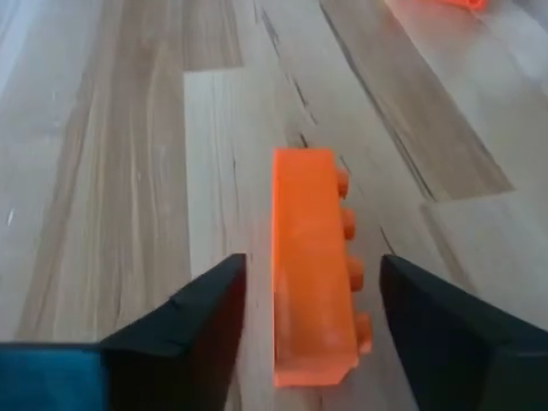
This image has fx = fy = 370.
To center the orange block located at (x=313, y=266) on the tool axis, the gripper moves 0.3 cm to the left and 1.0 cm up.
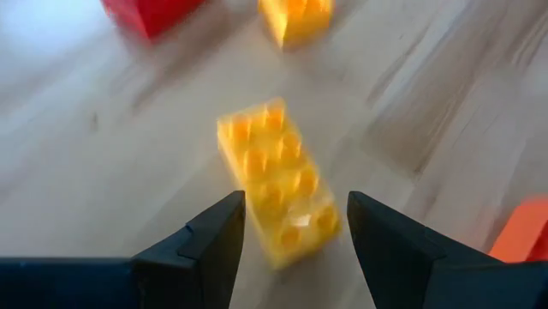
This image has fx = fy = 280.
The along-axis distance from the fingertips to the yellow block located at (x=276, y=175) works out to 1.0 cm.
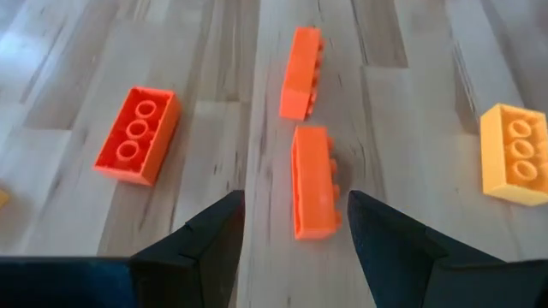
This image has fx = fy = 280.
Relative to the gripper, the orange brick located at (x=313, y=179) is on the right.
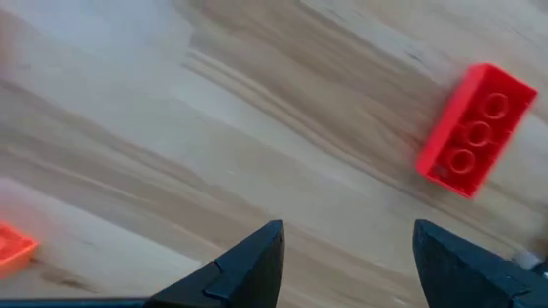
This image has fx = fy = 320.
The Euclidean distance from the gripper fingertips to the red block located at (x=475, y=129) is 10.3 cm.
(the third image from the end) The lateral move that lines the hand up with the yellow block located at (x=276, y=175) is 1.0 cm to the left.
